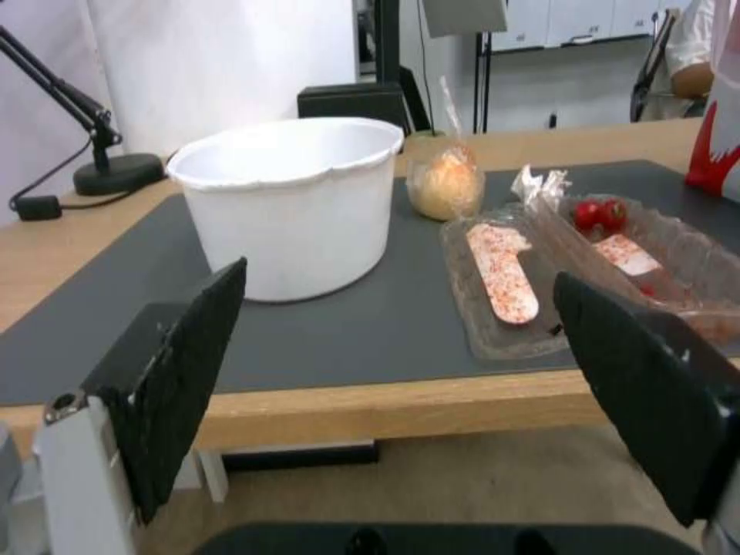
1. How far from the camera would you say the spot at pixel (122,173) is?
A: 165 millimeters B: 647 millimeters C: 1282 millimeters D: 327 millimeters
B
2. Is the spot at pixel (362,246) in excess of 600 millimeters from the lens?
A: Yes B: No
B
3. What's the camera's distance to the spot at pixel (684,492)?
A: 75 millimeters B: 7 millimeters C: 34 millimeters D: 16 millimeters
A
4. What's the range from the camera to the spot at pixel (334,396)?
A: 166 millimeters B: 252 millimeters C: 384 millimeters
B
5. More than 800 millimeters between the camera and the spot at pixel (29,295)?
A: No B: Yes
A
